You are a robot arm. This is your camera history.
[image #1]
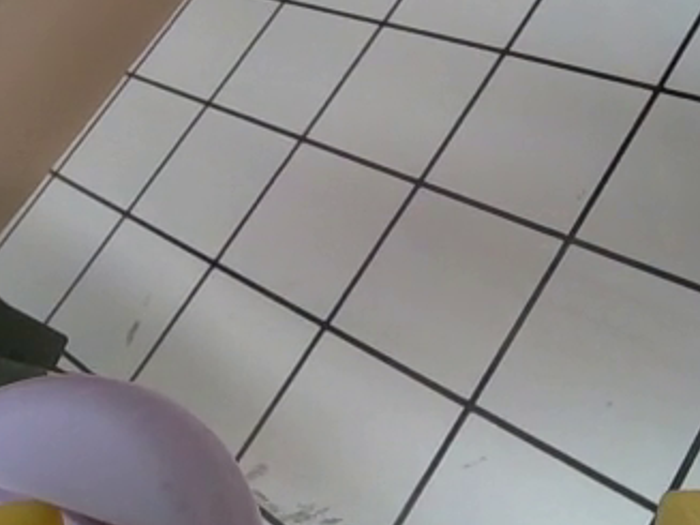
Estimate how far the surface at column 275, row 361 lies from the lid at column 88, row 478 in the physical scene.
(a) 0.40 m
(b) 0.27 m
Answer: a
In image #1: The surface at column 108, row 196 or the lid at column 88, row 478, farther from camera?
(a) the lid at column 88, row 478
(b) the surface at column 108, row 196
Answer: b
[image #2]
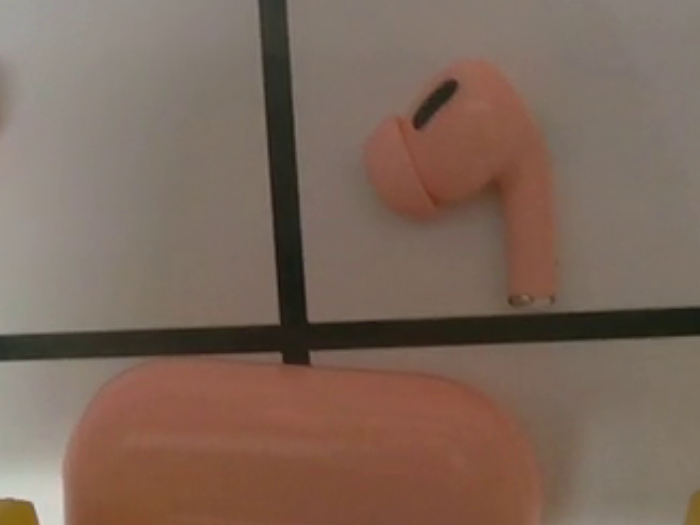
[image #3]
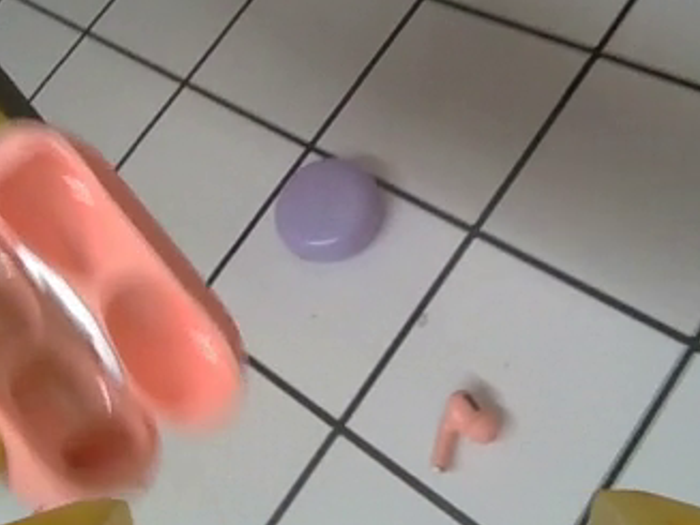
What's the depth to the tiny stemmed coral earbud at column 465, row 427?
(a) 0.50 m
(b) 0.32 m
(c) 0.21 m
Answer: b
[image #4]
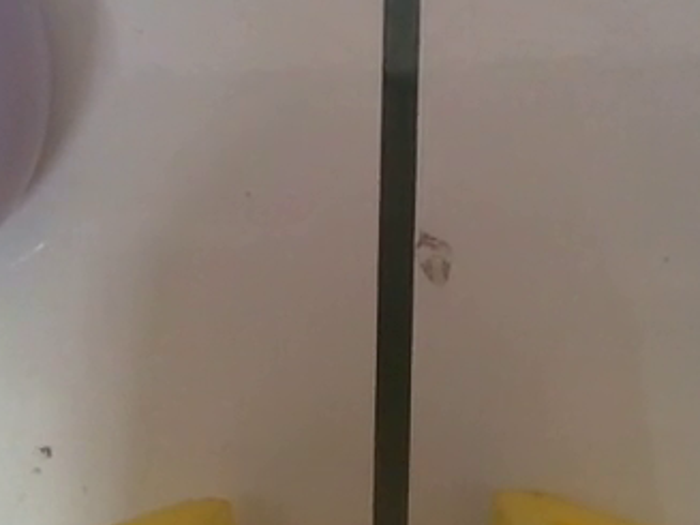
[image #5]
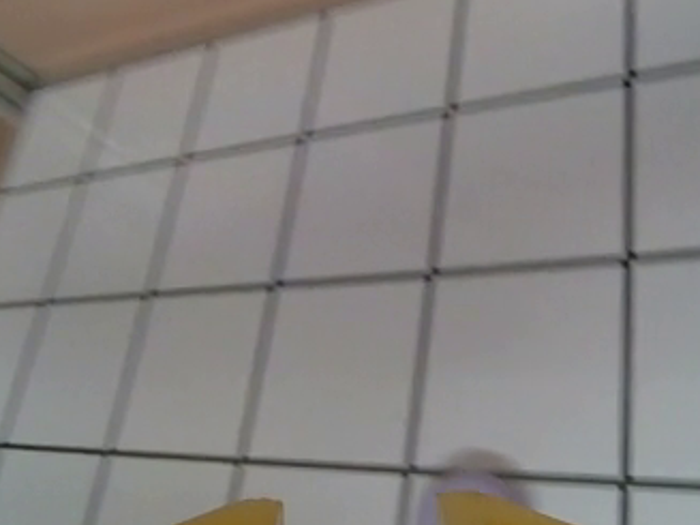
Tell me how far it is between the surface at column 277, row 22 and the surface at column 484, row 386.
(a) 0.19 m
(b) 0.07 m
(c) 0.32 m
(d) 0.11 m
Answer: c
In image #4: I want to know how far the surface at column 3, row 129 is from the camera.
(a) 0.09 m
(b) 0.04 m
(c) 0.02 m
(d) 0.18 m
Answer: a
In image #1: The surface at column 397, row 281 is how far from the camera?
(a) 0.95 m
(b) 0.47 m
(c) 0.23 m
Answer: b
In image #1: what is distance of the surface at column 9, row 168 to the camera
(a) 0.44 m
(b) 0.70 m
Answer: b
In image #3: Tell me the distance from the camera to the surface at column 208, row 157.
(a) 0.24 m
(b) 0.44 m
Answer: b
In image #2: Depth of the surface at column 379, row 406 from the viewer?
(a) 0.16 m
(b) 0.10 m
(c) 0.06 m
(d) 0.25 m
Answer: b
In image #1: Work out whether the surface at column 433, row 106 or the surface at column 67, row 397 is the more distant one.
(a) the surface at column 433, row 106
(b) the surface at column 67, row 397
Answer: a
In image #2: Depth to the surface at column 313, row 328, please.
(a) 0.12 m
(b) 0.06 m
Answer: a
